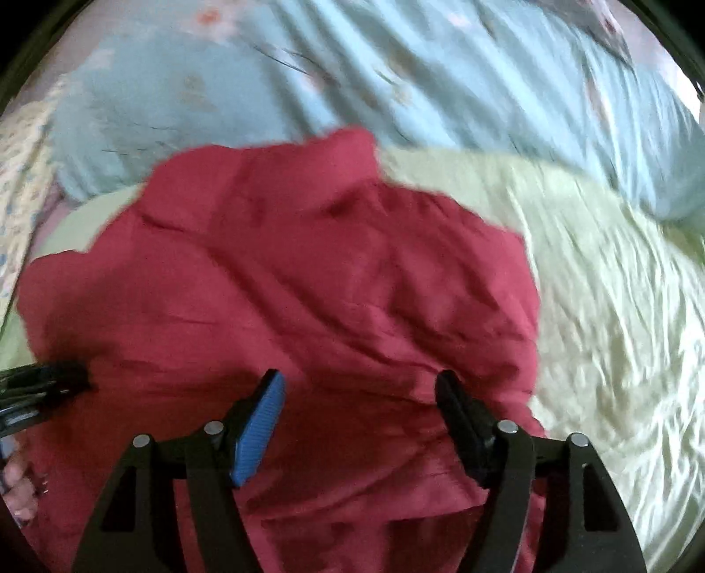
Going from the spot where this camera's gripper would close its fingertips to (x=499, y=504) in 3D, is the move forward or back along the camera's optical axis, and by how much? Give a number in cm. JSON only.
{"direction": "back", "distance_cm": 8.6}

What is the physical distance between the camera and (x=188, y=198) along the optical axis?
0.19 metres

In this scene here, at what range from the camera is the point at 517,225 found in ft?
0.68

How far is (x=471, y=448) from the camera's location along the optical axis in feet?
0.23

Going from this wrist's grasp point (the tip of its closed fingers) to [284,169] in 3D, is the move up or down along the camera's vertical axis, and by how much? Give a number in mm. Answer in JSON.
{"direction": "up", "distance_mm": 144}

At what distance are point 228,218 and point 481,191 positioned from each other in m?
0.23

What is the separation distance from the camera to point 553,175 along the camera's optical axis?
0.24 meters

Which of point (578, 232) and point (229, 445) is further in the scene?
point (578, 232)

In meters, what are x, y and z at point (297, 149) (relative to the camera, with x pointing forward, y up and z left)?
(0.203, 0.130, 0.051)

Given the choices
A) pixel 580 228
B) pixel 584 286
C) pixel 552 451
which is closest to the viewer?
pixel 552 451

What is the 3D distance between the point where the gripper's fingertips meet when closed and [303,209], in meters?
0.13

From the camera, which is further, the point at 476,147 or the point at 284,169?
the point at 476,147

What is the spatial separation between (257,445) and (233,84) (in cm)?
37.4

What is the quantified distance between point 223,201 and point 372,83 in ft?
0.70

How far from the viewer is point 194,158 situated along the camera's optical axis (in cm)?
20.8

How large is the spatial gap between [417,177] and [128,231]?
283 millimetres

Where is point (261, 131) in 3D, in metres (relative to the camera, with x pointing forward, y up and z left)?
(0.289, 0.223, 0.126)

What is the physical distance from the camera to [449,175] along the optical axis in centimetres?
24.9

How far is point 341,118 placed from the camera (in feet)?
0.91

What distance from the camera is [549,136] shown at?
9.45 inches

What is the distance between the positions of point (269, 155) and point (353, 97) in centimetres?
13.9

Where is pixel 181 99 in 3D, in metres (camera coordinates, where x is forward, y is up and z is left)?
(0.233, 0.275, 0.239)

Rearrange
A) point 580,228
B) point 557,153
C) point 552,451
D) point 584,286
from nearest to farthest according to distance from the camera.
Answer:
1. point 552,451
2. point 584,286
3. point 580,228
4. point 557,153

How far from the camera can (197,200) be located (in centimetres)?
19.2

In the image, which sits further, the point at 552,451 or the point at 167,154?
the point at 167,154

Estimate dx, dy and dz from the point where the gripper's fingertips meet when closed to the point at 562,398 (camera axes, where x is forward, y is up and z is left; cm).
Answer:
(0.9, -3.0, -13.9)

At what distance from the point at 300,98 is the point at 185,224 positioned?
0.684 feet
